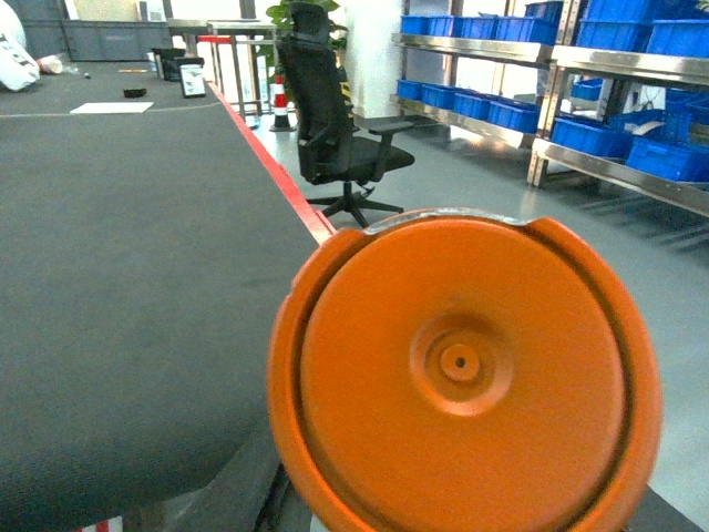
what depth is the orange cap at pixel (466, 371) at Approx. 3 inches.
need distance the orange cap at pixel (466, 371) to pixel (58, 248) Approx. 28 inches.
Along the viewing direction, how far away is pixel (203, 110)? Approx. 56 inches.
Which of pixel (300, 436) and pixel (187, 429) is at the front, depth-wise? Pixel (300, 436).
